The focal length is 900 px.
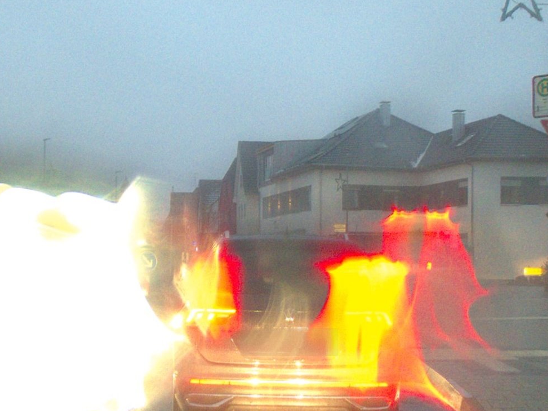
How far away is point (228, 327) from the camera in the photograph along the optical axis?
646 cm

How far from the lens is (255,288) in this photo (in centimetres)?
647

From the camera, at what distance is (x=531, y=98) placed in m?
17.4

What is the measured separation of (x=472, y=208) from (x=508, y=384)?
4965cm

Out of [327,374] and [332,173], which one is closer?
[327,374]

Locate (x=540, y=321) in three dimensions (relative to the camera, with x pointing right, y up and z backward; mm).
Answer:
(4889, -2041, -16609)

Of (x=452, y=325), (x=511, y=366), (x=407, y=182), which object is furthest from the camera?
(x=407, y=182)

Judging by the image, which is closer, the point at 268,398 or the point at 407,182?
the point at 268,398

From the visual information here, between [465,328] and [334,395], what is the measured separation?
374 inches

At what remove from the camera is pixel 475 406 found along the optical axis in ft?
27.7

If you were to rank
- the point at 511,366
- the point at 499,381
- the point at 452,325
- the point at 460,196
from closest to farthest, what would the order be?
the point at 499,381, the point at 511,366, the point at 452,325, the point at 460,196

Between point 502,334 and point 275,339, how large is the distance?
29.3 feet

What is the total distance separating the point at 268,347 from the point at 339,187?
57.7 meters

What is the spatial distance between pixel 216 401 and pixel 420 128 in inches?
2622

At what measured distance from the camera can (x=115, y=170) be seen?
1929cm

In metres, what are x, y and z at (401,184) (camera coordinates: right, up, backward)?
(9.12, 1.39, -65.06)

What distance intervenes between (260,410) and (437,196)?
58.0 m

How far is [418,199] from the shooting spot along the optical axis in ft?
214

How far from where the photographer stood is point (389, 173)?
64.9m

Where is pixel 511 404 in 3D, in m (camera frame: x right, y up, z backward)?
(2.21, -1.77, -8.38)

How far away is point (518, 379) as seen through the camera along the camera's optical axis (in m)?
9.50

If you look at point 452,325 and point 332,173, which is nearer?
point 452,325

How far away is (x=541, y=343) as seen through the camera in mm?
12765
